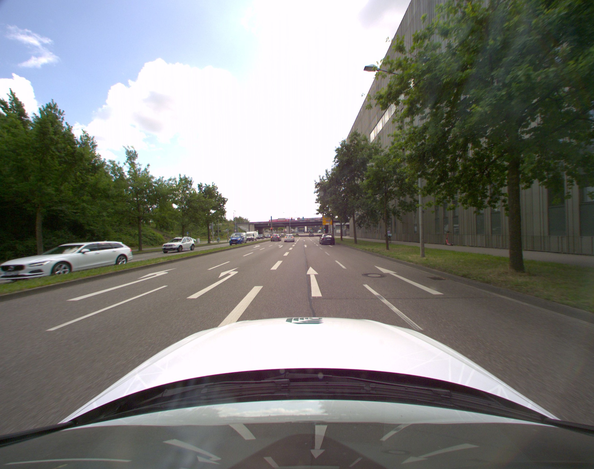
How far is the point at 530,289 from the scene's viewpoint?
196 inches

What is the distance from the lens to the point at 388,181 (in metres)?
15.6

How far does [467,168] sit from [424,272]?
468cm

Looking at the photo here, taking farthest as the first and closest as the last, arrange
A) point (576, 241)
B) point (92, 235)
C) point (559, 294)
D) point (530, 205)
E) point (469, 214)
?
point (92, 235)
point (469, 214)
point (530, 205)
point (576, 241)
point (559, 294)

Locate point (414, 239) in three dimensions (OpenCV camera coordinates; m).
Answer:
(13.24, 0.71, 26.01)

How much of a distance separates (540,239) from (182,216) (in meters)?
39.2

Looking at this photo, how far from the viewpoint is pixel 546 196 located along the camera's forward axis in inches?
466

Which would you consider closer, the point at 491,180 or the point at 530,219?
the point at 491,180

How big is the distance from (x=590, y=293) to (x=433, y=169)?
18.2 feet

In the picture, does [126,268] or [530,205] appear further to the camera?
[530,205]

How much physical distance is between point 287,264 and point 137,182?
23463 mm

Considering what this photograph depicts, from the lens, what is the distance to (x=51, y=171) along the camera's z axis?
15554mm

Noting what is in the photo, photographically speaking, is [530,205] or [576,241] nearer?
[576,241]

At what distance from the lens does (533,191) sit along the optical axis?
1244 cm

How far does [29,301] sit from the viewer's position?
17.5ft

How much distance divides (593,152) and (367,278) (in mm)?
8367

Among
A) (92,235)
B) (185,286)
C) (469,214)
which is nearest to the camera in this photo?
(185,286)

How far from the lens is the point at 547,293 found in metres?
4.60

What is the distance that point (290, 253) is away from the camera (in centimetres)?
1713

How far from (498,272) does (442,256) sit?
522cm

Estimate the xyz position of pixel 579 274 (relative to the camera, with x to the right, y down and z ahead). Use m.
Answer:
(7.81, 1.15, 6.24)

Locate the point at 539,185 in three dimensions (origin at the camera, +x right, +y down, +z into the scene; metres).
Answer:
(9.76, -1.95, 9.12)

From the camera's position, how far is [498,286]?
5523mm
